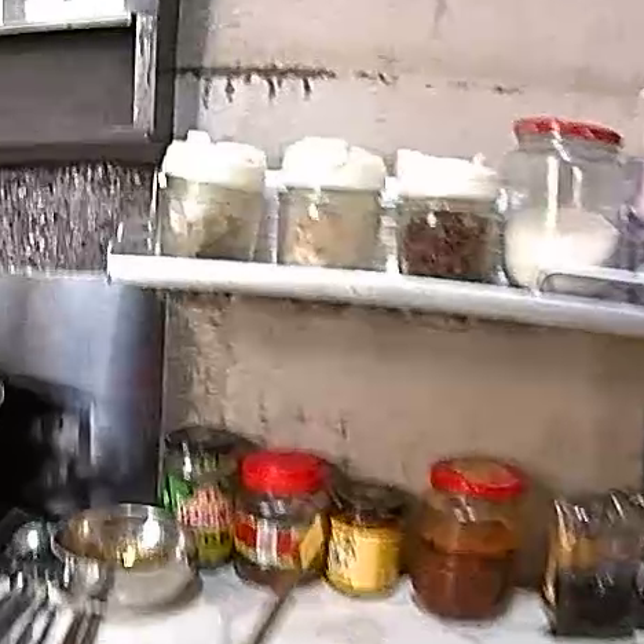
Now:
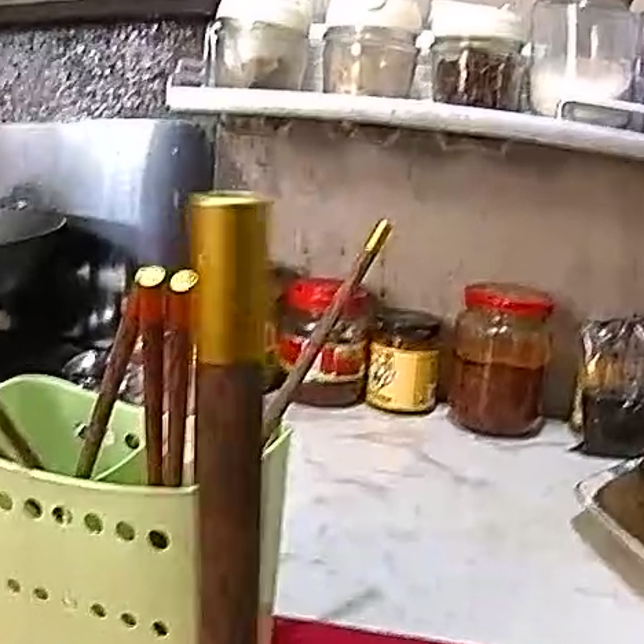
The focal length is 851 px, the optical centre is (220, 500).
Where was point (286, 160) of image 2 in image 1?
[242, 319]
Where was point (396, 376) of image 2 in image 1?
[358, 555]
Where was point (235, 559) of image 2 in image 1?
moved
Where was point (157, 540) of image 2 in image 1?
out of view
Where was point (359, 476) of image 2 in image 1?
out of view
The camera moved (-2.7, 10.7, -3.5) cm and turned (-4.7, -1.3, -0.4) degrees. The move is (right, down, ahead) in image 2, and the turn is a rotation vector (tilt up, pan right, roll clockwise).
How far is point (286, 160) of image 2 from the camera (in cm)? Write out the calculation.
Match in image 1: (242, 319)
Lens distortion: too large to triangulate
Depth by eye ≈ 78.5 cm
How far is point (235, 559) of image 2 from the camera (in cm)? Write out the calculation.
Match in image 1: it moved, so can't triangulate
Depth by eye ≈ 9.0 cm
